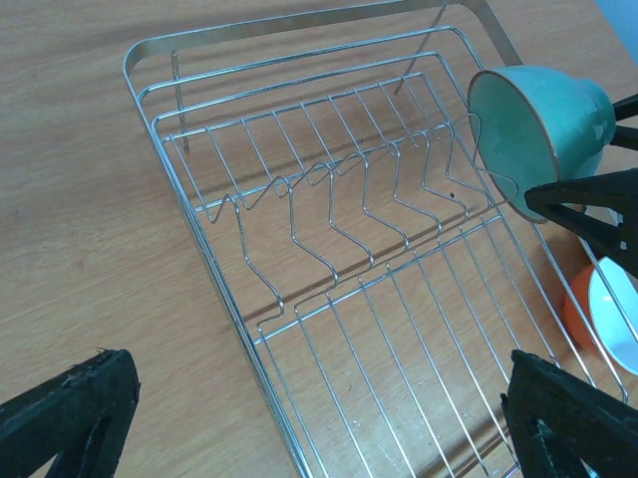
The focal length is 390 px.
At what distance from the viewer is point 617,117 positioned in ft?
0.838

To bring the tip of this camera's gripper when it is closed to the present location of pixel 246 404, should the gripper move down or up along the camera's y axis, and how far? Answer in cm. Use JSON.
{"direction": "down", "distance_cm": 9.4}

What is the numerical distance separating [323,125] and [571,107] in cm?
21.2

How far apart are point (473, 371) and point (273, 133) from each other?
0.290m

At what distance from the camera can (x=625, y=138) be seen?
0.238 m

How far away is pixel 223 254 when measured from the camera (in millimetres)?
319

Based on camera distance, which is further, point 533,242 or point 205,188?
point 533,242

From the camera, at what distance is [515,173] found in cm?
28.7

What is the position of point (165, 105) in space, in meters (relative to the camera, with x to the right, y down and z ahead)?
(-0.131, -0.114, 0.338)

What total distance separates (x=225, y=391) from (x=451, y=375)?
0.201 metres

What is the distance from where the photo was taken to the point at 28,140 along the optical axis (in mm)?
295

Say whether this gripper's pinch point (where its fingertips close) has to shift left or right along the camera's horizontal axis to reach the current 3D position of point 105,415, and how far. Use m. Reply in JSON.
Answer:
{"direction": "left", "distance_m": 0.045}

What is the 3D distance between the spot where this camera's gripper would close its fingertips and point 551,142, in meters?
0.212

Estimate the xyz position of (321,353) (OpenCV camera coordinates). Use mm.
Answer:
(5, 97, 322)

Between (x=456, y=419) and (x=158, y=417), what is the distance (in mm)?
249

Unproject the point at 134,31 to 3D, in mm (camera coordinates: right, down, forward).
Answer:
(-163, -184, 348)

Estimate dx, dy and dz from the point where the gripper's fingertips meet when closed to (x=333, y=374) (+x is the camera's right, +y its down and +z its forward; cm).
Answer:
(1.4, 8.0, 22.5)

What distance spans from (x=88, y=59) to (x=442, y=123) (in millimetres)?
347

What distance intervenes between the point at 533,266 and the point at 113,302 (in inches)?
16.09

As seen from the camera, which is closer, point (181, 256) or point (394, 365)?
point (181, 256)

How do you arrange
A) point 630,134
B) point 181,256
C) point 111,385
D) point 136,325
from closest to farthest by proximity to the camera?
point 111,385 → point 630,134 → point 136,325 → point 181,256

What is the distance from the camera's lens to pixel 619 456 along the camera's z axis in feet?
0.198

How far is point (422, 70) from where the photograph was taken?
44.8 cm

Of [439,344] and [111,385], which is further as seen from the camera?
[439,344]

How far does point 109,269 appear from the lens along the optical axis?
0.289 m

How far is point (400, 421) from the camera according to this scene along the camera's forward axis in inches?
12.89

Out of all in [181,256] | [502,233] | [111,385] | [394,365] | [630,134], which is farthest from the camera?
[502,233]
